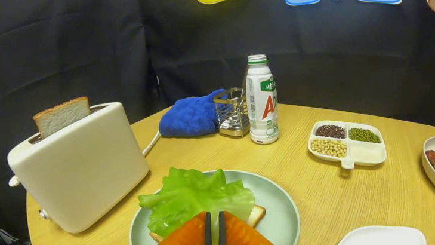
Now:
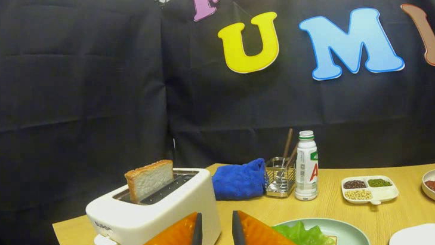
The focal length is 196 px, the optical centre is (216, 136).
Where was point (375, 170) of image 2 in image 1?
[364, 117]
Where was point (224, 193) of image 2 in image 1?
[173, 129]
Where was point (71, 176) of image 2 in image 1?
hidden
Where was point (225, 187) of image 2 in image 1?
[174, 123]
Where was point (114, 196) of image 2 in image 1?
[30, 140]
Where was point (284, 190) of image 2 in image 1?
[238, 128]
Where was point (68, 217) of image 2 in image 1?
hidden
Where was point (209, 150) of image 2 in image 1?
[183, 83]
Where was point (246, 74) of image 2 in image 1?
[214, 4]
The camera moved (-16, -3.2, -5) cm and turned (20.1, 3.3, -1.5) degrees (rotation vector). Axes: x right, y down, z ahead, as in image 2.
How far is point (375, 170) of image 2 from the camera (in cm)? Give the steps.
Same point in image 1: (364, 117)
Lens distortion: too large to triangulate
Estimated depth ≈ 51.4 cm
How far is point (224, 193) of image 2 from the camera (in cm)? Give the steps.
Same point in image 1: (173, 129)
Lens distortion: too large to triangulate
Estimated depth ≈ 50.9 cm
